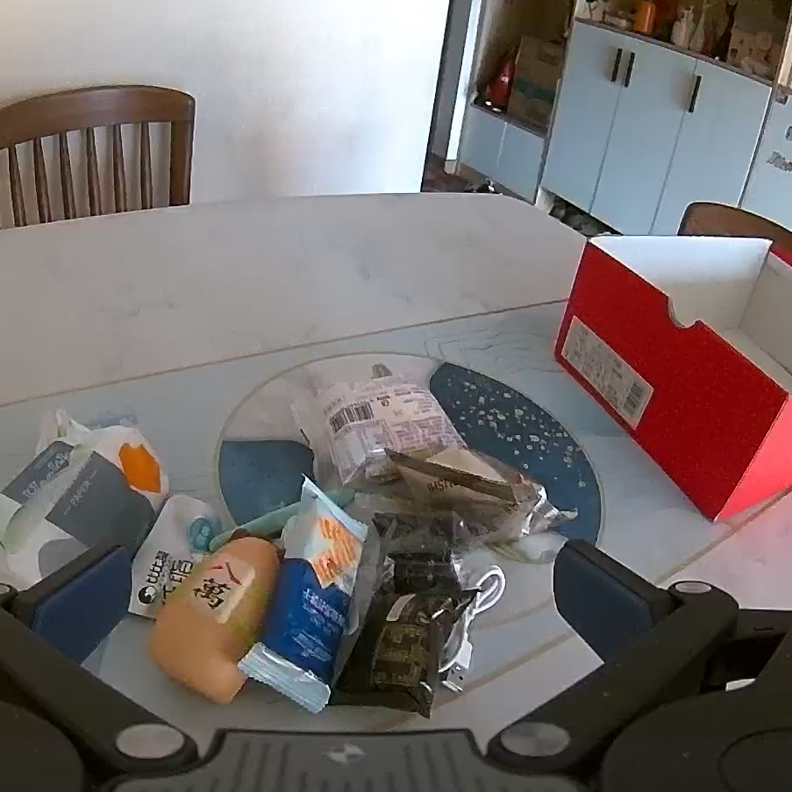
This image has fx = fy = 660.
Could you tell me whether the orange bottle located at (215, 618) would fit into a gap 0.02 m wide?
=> Nope
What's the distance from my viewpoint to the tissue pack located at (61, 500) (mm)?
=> 298 mm
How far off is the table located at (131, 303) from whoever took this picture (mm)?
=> 532 mm
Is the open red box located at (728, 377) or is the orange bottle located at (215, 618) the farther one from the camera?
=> The open red box
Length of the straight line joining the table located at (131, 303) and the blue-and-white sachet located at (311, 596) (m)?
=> 0.349 m
